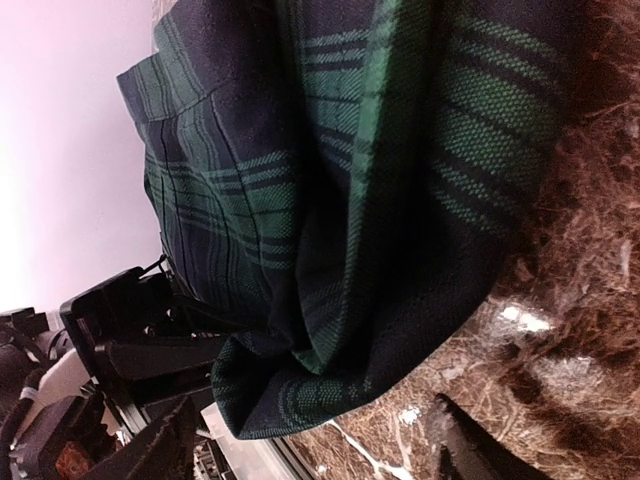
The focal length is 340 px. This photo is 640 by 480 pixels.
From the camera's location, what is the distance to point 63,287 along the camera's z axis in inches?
25.63

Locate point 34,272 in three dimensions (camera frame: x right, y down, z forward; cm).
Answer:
(-62.9, 7.2, 60.2)

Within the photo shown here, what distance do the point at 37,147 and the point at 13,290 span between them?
1.098ft

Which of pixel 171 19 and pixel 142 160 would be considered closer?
pixel 171 19

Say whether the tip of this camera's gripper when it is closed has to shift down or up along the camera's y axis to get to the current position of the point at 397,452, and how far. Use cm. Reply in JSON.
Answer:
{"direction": "down", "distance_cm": 5.6}

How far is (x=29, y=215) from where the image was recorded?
56.2 cm

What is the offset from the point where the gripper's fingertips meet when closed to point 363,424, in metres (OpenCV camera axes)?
(0.029, 0.049, 0.076)

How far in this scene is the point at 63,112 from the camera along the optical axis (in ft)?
1.758

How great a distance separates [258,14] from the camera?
10.4 centimetres

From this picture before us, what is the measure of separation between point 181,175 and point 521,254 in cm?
18.0

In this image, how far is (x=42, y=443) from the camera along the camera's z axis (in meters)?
0.079

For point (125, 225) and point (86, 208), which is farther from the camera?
point (125, 225)

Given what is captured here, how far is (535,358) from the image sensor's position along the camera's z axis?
0.083m

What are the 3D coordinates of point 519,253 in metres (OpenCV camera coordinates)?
(0.059, 0.004, 0.084)

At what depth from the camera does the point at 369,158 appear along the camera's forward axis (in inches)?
2.65

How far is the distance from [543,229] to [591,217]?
0.047 feet

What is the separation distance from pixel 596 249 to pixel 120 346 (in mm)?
179

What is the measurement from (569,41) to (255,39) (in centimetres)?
9.8

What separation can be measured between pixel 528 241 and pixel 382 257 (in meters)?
0.043

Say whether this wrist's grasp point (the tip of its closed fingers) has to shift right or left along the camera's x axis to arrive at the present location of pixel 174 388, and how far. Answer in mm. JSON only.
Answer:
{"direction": "left", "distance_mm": 69}

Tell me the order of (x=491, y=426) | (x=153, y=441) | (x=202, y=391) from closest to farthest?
(x=153, y=441)
(x=491, y=426)
(x=202, y=391)

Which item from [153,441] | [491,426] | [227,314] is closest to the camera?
[153,441]

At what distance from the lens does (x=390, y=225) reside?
78 mm

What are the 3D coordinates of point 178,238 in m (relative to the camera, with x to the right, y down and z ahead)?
(-0.088, -0.002, 0.216)

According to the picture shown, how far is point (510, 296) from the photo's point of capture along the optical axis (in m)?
0.089

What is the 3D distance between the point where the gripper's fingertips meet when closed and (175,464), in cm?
4.3
